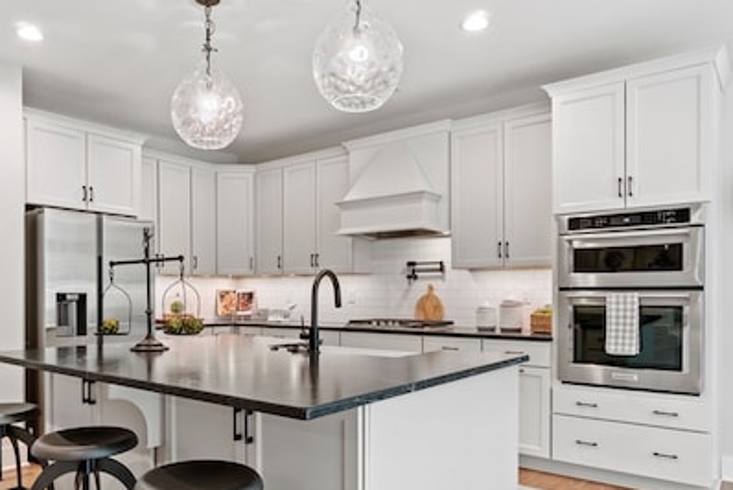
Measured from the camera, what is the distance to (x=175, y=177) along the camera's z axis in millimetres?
5519

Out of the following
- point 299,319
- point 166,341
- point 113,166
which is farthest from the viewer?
point 299,319

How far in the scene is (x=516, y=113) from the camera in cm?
442

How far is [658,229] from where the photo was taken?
354cm

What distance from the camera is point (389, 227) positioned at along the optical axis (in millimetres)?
4762

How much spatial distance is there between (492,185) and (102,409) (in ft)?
10.4

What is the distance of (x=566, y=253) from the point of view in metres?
3.82

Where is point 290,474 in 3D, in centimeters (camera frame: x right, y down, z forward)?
(-24, 71, 174)

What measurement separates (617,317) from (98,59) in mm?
3633

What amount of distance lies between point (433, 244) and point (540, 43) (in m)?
1.87

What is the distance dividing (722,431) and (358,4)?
338 cm

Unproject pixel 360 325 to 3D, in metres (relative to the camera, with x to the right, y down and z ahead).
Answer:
(-0.06, 0.67, 4.81)

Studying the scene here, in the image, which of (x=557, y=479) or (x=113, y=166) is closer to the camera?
(x=557, y=479)

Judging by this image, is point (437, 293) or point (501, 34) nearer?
point (501, 34)

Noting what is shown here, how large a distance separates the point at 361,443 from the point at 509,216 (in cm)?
312

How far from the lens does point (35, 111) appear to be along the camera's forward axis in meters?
4.19

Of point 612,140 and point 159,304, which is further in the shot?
point 159,304

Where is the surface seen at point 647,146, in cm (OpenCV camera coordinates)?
(162, -56, 364)

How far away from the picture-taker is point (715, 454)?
337 centimetres

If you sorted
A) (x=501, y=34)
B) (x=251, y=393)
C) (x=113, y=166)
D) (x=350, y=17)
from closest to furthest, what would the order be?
(x=251, y=393) → (x=350, y=17) → (x=501, y=34) → (x=113, y=166)

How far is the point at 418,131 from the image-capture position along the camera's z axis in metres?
4.84

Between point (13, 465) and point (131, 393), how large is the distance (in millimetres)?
2341

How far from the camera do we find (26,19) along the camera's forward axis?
321 cm
